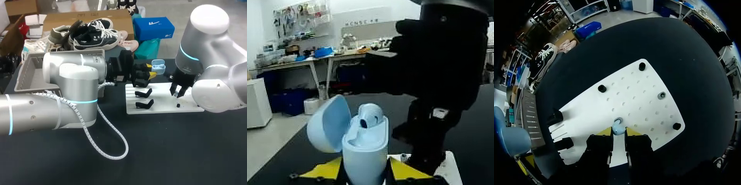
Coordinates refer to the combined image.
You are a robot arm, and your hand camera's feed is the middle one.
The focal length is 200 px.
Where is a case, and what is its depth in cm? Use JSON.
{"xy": [364, 152], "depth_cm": 9.2}
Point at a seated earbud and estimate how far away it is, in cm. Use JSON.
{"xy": [371, 118], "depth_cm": 11.1}
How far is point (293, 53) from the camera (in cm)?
326.0
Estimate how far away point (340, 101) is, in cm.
11.4
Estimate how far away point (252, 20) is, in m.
3.123
